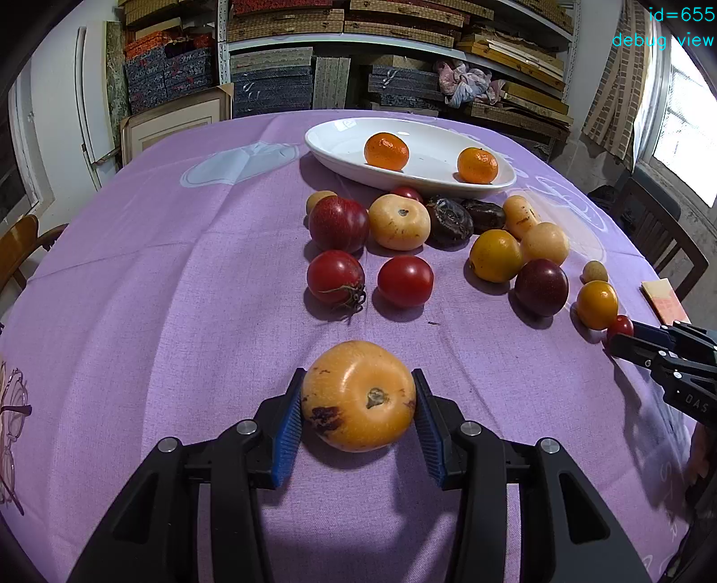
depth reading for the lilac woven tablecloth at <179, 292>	15.9 centimetres
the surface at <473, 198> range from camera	23.2 centimetres
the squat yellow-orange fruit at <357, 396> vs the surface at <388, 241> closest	The squat yellow-orange fruit at <357, 396>
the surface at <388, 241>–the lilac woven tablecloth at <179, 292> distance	15.0 centimetres
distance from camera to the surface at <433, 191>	21.6 centimetres
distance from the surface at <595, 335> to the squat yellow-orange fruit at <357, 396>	20.3 centimetres
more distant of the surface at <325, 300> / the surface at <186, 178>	The surface at <186, 178>
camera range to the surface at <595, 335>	16.2 centimetres
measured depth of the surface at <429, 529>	8.6 centimetres
